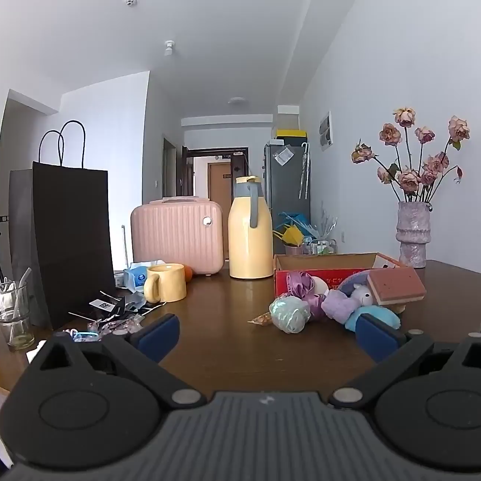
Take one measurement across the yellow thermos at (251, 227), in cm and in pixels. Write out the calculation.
Actual size ≈ 13.7 cm
Edge pixels: (228, 228), (272, 227)
Size in pixels = √((272 − 228)² + (228 − 227)²) = 44 px
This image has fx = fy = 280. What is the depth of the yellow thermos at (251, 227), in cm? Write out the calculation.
Distance = focal length × actual size / size in pixels = 280 × 13.7 / 44 = 87.2 cm
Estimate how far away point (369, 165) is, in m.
1.73
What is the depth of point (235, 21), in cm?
188.5
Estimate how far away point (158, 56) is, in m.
2.36
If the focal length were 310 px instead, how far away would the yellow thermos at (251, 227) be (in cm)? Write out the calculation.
Distance = focal length × actual size / size in pixels = 310 × 13.7 / 44 = 96.5 cm
